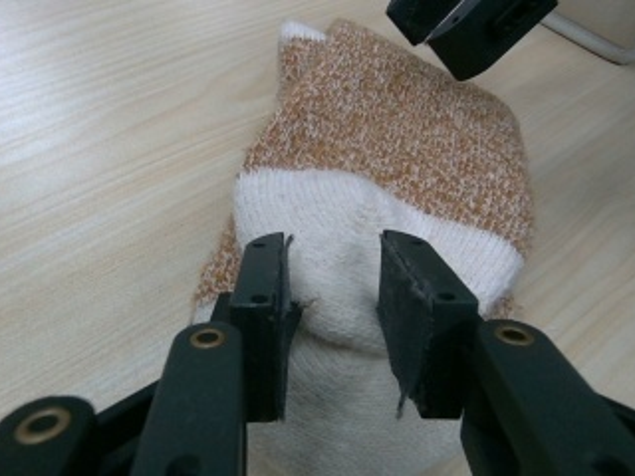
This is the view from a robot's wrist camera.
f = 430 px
**Question:** Depth check: which is nearer the camera, point (x=50, y=48) or point (x=251, y=302)?
**Answer:** point (x=251, y=302)

**Question:** Ranking point (x=183, y=125) and the sock at (x=393, y=139) by distance from the camera, which comes out farther?
**Answer:** point (x=183, y=125)

**Question:** Let me know the depth of point (x=292, y=207).
**Answer:** 12.9 centimeters

**Question:** distance from camera to point (x=364, y=367)?
**Answer:** 10.3 centimeters

**Question:** How far away does point (x=52, y=393) sit from the point where this was shot?
**Answer:** 13.7 centimeters

**Question:** Is point (x=417, y=441) less than 8 centimeters away from where the picture was taken?
**Answer:** no

**Question:** How far is point (x=50, y=48) from the sock at (x=393, y=139)?
**Answer:** 20.7 centimeters

**Question:** How far is point (x=292, y=207) located from point (x=183, y=125)?
**Answer:** 11.8 centimeters

